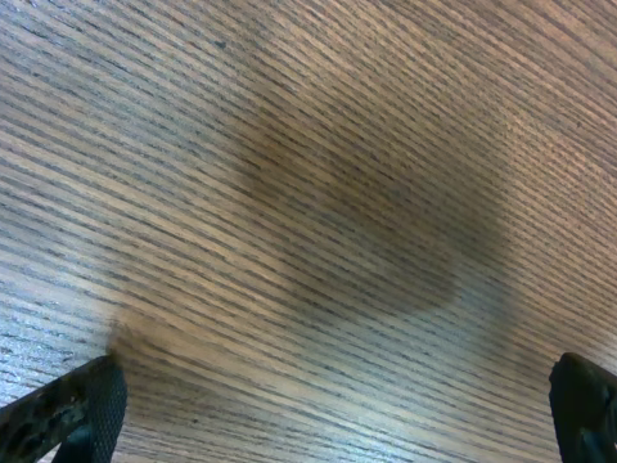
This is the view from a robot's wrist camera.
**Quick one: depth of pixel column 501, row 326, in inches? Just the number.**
4.6

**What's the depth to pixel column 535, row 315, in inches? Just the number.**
4.7

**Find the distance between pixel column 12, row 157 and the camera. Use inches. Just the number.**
3.5

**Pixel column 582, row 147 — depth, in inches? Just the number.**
4.3

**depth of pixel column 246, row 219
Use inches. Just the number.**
3.9

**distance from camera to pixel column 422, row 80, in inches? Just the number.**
3.9

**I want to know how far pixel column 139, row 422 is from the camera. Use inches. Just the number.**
4.2

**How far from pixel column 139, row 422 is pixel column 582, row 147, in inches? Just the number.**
5.4

